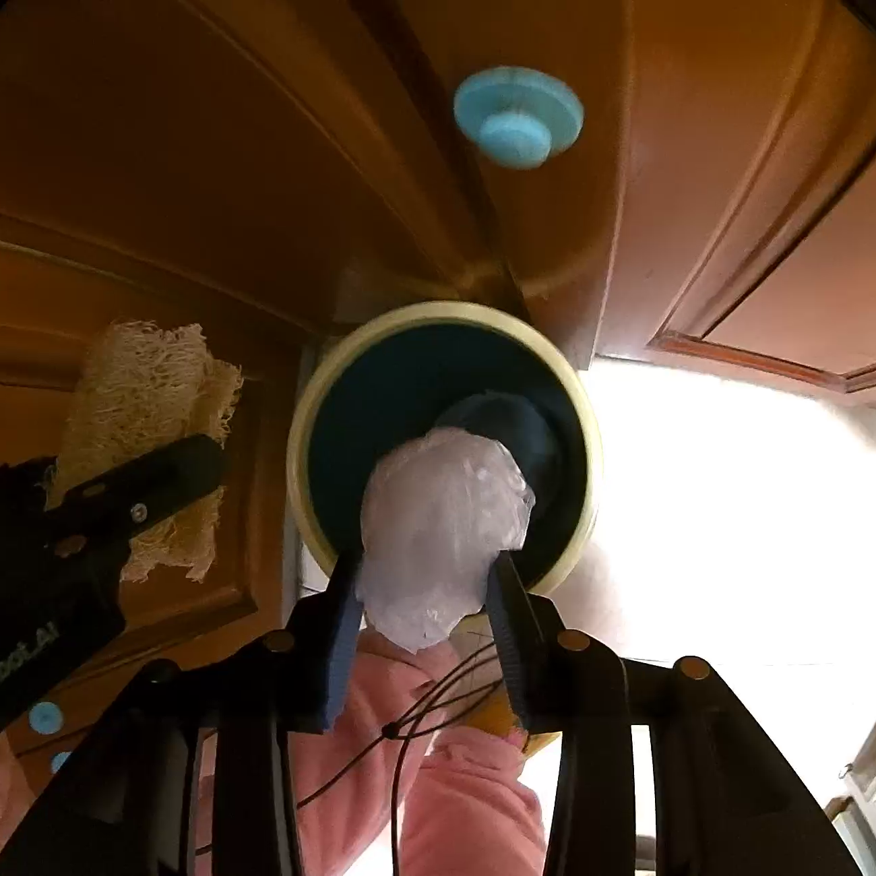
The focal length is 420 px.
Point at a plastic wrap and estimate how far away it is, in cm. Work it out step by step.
Pixel: (447, 500)
Opposite edges: (371, 624), (492, 440)
Span in pixels = √((492 - 371)² + (624 - 440)²) = 220 px
Physical span ≈ 6.3 cm
Distance = focal length × physical span / span in pixels = 420 × 6.3 / 220 = 12.0 cm
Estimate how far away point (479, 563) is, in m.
0.109
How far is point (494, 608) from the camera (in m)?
0.101
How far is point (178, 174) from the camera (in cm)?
11.6
